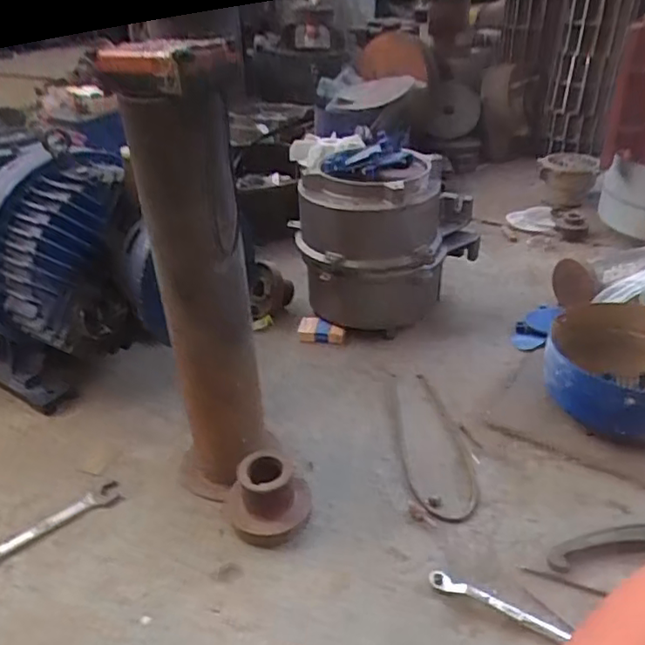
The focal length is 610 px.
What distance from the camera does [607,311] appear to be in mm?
1090

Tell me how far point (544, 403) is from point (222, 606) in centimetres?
62.9

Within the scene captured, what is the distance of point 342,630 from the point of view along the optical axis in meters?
0.724

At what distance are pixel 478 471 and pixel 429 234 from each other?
50.6 centimetres

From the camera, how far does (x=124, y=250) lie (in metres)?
1.019

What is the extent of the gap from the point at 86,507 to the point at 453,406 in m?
0.614

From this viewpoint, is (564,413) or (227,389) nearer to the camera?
(227,389)

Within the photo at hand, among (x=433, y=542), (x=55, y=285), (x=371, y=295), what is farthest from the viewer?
(x=371, y=295)

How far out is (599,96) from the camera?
79.53 inches

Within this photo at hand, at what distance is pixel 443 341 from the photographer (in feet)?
3.991

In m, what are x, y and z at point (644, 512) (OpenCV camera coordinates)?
(0.451, 0.267, 0.849)

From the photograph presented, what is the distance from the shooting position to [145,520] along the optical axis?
86.9cm

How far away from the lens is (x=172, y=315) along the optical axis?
29.61 inches

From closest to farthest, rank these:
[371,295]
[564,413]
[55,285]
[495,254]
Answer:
[55,285] < [564,413] < [371,295] < [495,254]

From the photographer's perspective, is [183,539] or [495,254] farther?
[495,254]

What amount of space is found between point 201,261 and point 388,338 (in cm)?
61.3

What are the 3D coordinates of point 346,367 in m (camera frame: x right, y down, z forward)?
(0.046, 0.086, 1.166)

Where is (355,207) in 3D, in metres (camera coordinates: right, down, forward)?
(0.060, -0.213, 1.116)

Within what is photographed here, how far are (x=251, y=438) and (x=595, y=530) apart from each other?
0.490 metres

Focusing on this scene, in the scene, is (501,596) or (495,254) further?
(495,254)

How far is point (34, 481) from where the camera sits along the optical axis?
0.929 m

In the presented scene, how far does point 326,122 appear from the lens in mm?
1701

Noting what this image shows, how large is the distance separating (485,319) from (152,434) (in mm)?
721
